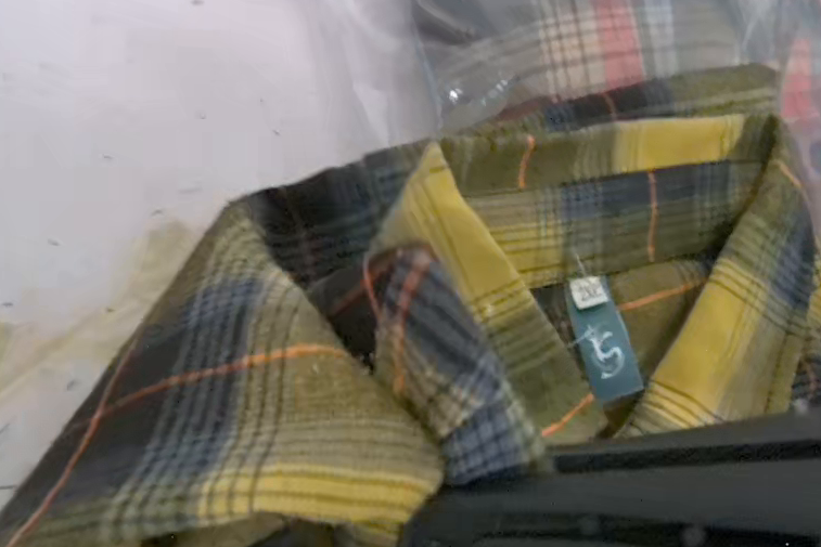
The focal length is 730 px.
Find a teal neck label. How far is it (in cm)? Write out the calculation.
Position in the image: (608, 351)
Endpoints: (583, 276), (622, 402)
Size in the image = sqrt((622 - 583)^2 + (402 - 276)^2) = 132 px
True size ≈ 4.1 cm
Depth = focal length * true size / size in the image = 730 * 4.1 / 132 = 22.7 cm
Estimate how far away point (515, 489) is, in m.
0.113
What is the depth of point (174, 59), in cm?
22.9
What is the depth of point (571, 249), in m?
0.227
